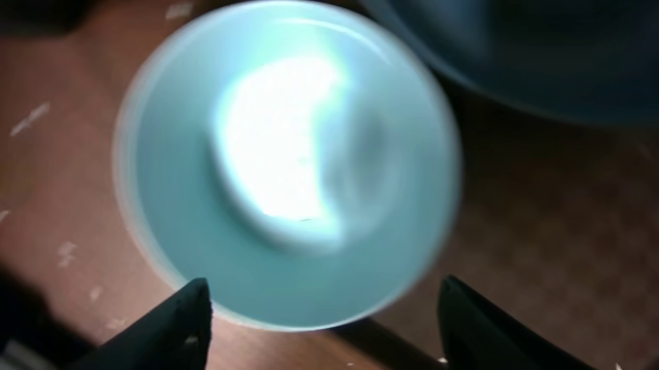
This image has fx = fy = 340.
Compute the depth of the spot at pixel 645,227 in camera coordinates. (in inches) ~6.3 inches.
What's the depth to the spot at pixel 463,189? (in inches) ~6.4 inches.
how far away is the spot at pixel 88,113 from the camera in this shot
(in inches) ~6.7 inches.
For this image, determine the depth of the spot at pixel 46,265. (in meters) ~0.191 meters.
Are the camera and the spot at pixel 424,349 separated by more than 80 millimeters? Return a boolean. True
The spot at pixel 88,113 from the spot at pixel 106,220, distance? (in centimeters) ~5.8 centimeters.
